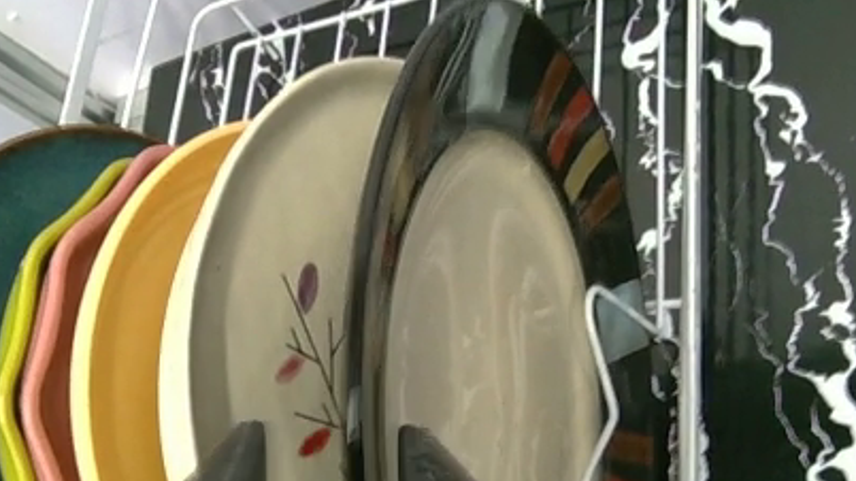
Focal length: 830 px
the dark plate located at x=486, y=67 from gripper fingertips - 12 cm
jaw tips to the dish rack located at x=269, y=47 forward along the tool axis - 40 cm
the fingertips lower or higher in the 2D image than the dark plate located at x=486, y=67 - lower
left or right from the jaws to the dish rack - left
